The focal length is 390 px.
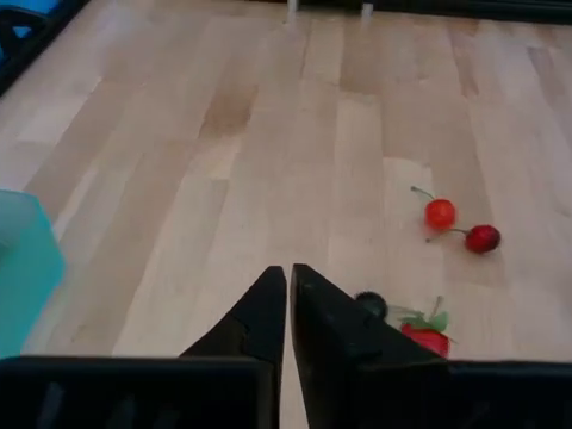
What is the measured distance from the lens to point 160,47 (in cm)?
49.9

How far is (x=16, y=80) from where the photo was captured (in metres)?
0.44

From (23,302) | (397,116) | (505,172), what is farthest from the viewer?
(397,116)

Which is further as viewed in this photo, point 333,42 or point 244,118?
point 333,42

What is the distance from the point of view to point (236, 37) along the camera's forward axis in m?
0.52

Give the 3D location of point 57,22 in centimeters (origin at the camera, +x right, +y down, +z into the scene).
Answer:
(-31.4, -26.5, 50.4)

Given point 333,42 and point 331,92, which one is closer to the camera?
point 331,92

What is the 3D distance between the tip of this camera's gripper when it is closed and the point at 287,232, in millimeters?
222

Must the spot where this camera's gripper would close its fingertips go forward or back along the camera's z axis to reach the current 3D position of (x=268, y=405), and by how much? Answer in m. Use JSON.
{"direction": "back", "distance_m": 0.073}

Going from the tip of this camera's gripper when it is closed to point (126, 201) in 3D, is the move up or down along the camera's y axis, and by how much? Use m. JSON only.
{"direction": "up", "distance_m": 0.032}

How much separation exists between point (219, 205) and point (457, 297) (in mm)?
207

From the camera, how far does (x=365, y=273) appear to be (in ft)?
1.03

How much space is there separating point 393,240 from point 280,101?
20.6cm

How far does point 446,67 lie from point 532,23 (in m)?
0.19

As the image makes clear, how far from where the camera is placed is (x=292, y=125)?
41.6cm

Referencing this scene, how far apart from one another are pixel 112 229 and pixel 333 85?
30.0cm

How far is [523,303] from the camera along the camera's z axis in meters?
0.31

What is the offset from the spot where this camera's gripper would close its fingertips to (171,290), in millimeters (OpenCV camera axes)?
(-90, 38, 182)

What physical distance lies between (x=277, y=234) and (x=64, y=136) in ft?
0.82

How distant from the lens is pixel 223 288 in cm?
29.5

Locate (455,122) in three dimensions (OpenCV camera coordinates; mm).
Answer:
(182, -100, 434)

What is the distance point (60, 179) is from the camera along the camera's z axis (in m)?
0.35

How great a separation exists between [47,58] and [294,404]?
19.67 inches

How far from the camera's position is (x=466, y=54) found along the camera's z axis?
1.712ft

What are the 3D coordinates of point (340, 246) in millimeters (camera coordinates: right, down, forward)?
(44, 26, 327)

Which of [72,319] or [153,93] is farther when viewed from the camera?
[153,93]

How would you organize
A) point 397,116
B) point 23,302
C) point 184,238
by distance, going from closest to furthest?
point 23,302
point 184,238
point 397,116
